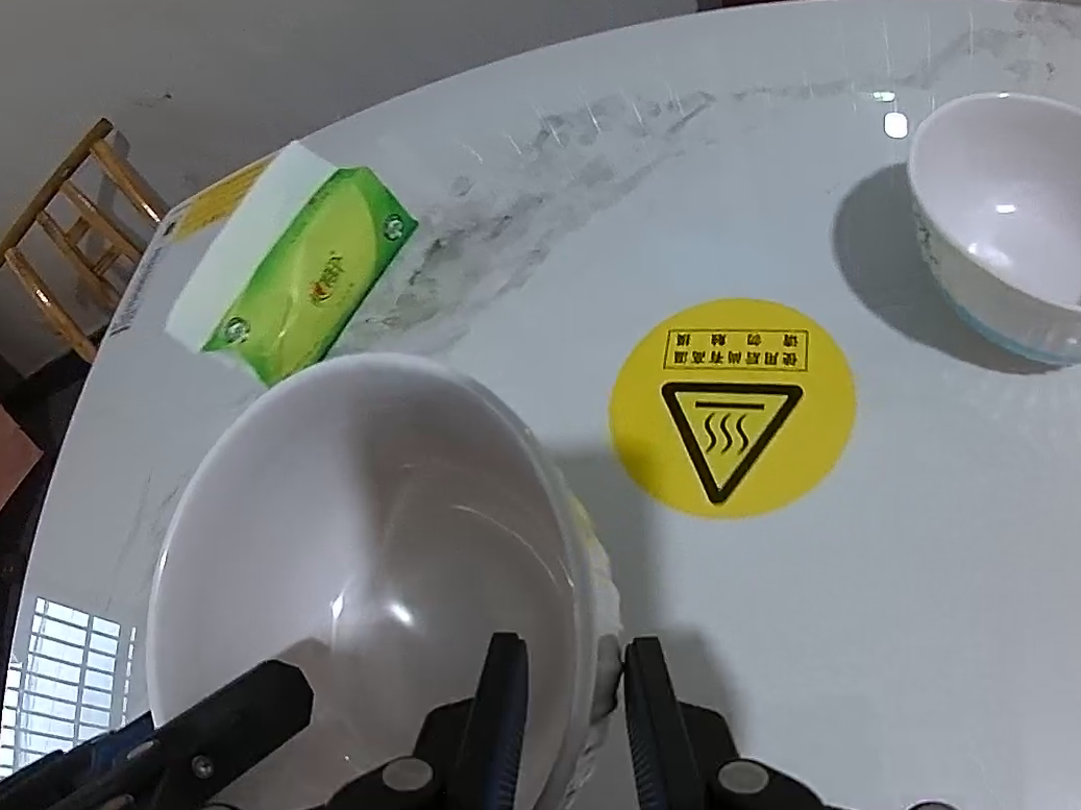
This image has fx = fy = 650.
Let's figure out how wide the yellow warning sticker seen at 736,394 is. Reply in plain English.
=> roughly 96 mm
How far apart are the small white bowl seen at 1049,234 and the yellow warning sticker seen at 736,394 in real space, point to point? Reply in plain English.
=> It's about 168 mm.
